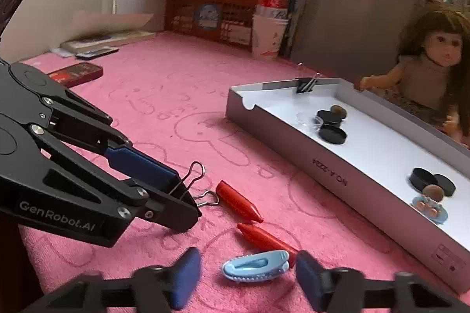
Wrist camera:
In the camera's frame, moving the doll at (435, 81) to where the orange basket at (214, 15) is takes 40.2 centimeters left, 27.7 centimeters up and 28.9 centimeters forward.
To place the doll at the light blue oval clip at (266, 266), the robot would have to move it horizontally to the left in the image.
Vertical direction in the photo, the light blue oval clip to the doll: up.
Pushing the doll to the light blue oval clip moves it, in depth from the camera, closer
